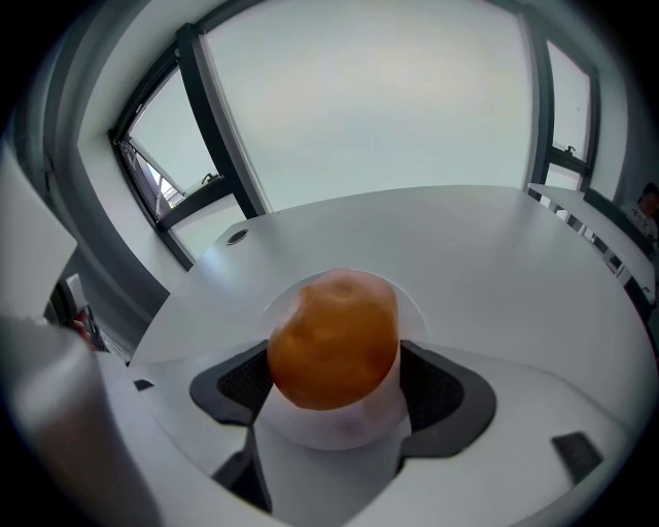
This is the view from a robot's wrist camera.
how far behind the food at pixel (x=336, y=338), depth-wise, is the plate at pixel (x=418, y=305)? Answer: Roughly 7.1 centimeters.
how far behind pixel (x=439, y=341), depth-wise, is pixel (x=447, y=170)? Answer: Roughly 49.1 centimeters.
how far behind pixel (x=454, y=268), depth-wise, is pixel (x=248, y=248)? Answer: Roughly 14.5 centimeters.
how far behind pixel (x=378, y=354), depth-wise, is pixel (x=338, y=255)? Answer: Roughly 14.9 centimeters.
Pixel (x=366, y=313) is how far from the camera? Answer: 6.7 centimeters or so.
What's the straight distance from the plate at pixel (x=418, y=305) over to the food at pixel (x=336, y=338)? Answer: It's about 10.6 centimeters.
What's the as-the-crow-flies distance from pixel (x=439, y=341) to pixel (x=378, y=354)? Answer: Looks like 8.0 centimeters.
